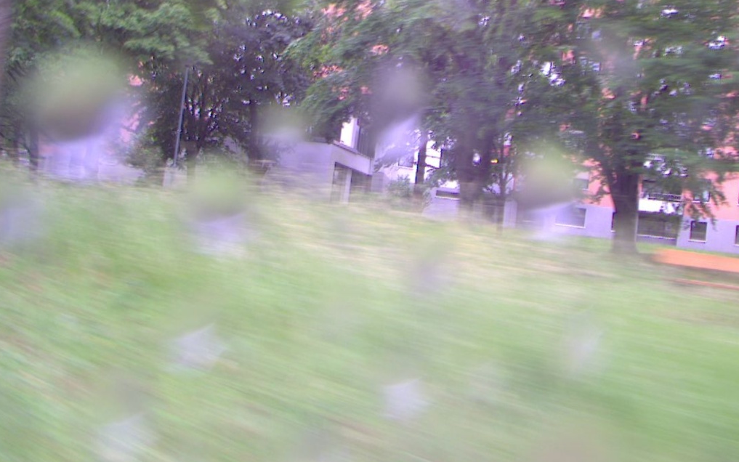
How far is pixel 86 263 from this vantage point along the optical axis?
813cm

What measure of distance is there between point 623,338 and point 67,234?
6432mm

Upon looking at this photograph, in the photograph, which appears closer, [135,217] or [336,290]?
[336,290]

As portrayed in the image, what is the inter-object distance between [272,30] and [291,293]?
2309 centimetres

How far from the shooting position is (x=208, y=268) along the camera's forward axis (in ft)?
24.5

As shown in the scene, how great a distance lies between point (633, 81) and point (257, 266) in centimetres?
1651

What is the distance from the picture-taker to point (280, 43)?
2736cm

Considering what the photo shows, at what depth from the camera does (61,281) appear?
761cm

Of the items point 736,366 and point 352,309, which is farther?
point 352,309

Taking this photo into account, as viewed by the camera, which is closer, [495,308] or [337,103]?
[495,308]

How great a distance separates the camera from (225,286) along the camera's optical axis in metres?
6.97

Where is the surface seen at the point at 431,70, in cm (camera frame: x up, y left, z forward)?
(643, -262, 2961)

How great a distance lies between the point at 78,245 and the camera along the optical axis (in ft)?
27.5

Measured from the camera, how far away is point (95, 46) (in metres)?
21.9

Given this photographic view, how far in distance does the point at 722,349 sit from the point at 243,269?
15.3ft

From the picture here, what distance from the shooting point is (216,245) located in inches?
298

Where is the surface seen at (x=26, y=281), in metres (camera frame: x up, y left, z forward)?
(-0.47, 3.35, 7.48)

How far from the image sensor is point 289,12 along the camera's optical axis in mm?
9543

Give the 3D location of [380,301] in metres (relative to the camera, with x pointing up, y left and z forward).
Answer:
(-0.54, -0.10, 5.77)

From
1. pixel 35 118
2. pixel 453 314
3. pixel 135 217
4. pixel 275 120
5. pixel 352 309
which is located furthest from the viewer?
pixel 275 120

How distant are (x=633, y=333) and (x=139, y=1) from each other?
22.1 meters

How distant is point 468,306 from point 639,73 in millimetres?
17603

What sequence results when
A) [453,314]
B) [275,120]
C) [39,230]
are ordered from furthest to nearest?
[275,120] > [39,230] > [453,314]
